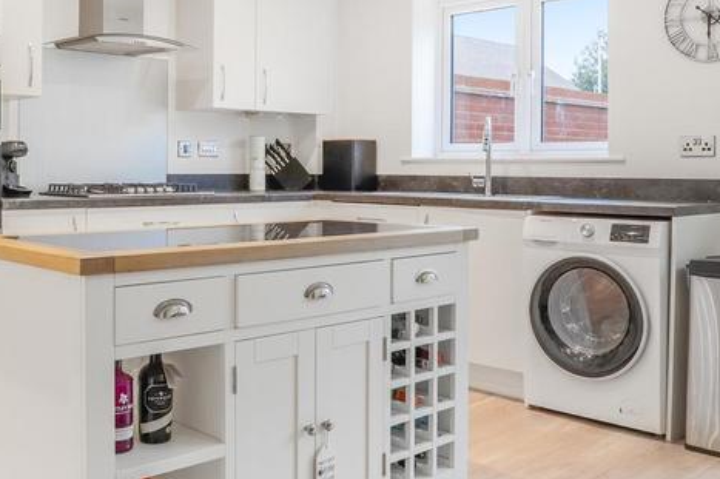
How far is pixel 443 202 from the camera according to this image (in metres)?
4.24

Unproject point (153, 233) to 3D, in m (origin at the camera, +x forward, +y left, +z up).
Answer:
(2.20, 0.56, 0.02)

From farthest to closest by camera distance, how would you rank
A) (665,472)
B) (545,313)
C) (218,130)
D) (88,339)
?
1. (218,130)
2. (545,313)
3. (665,472)
4. (88,339)

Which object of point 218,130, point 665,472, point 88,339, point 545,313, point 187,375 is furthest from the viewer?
point 218,130

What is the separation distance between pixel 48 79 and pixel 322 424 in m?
2.79

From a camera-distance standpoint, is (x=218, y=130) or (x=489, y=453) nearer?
(x=489, y=453)

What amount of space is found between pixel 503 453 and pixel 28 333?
1976mm

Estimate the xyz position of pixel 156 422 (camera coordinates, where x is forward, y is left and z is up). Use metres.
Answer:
(2.00, 0.50, -0.44)

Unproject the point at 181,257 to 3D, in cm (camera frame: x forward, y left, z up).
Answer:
(186, 41, -4)

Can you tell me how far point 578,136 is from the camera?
4706 millimetres

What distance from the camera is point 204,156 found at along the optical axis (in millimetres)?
4975

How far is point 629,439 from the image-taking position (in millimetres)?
3568

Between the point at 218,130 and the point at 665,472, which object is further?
the point at 218,130

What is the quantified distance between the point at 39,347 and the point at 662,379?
2.58 metres

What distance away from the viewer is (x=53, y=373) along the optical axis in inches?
72.1

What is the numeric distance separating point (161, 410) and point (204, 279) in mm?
350

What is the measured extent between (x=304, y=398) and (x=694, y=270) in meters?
1.97

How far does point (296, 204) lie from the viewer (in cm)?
478

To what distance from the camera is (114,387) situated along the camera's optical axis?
1829mm

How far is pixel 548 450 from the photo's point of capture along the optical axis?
11.0 ft

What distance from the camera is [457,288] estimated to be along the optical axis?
2.67m

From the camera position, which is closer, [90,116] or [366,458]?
[366,458]

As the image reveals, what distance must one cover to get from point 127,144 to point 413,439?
8.81 ft
